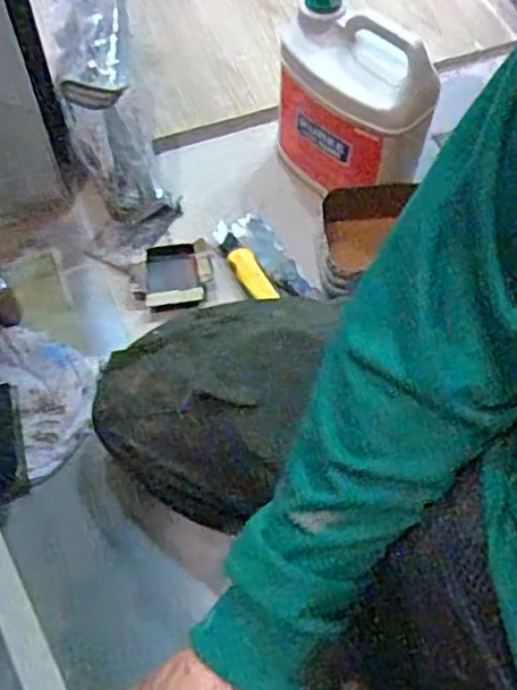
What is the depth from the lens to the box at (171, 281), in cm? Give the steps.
Edges: (175, 244), (175, 309)
Real size across the view ≈ 7.2 cm
Size in the image = 309 − 244 = 65 px
Focal length ≈ 730 px
Distance = focal length × real size / size in the image = 730 × 7.2 / 65 = 80.9 cm
